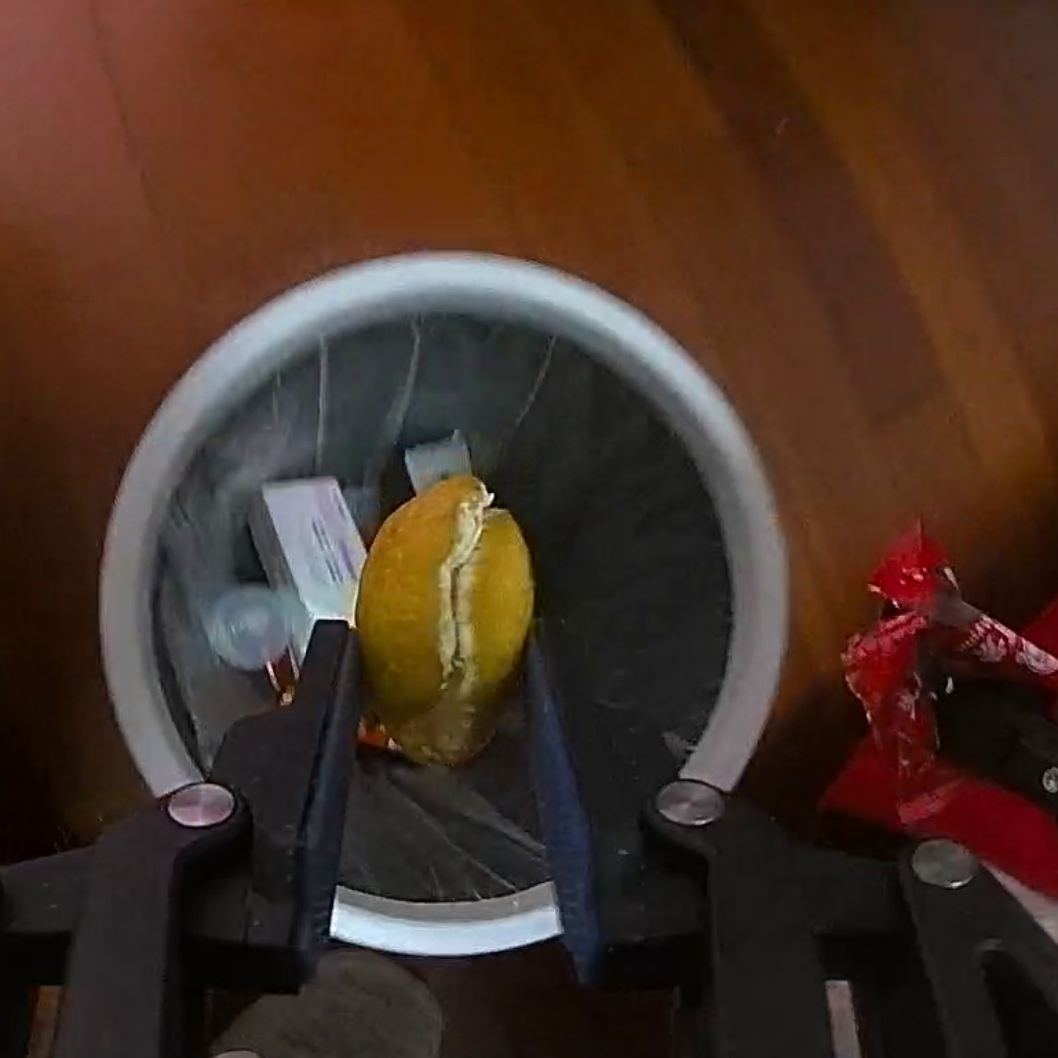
The yellow peel located at (445, 597): which way does the grey bin located at (744, 575) have to move to get there, right or left?
Answer:
left
Is the yellow peel located at (445, 597) over 0.4in across? Yes or no?
Answer:
yes
Which way does the grey bin located at (744, 575) need to move relative to the camera to reach the yellow peel located at (445, 597), farther or closer?
Answer:
closer
